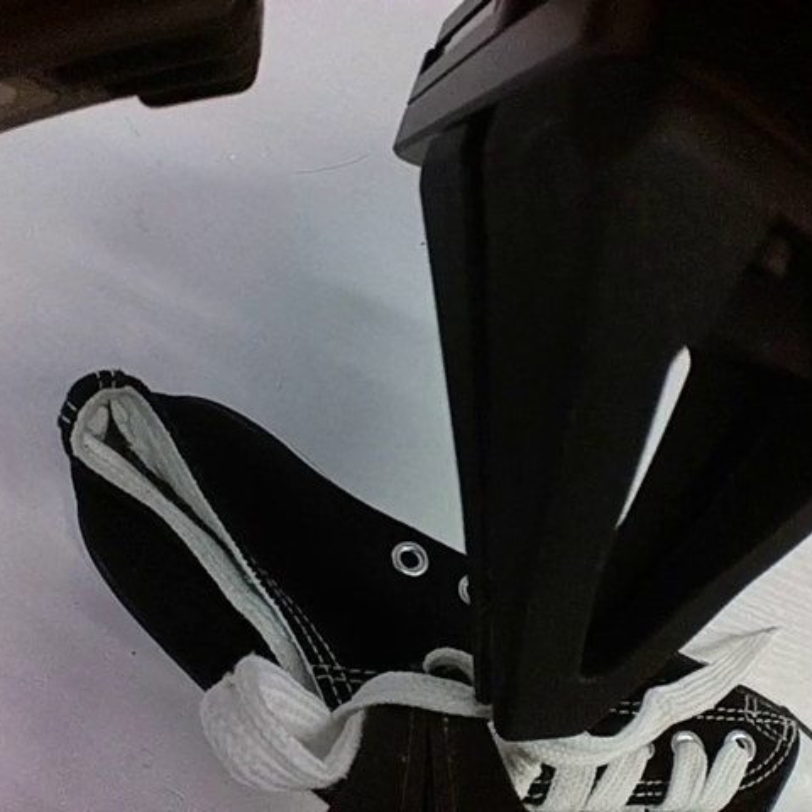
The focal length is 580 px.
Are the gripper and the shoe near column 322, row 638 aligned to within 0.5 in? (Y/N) N
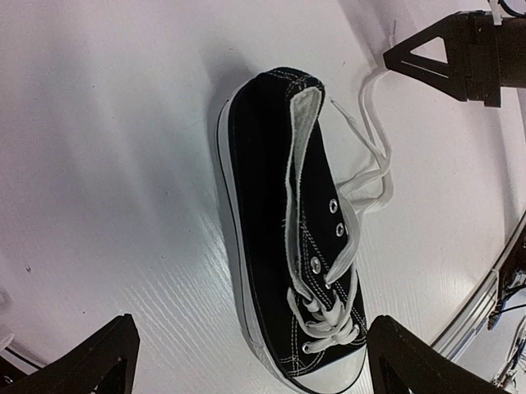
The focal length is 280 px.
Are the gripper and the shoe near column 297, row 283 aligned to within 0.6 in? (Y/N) N
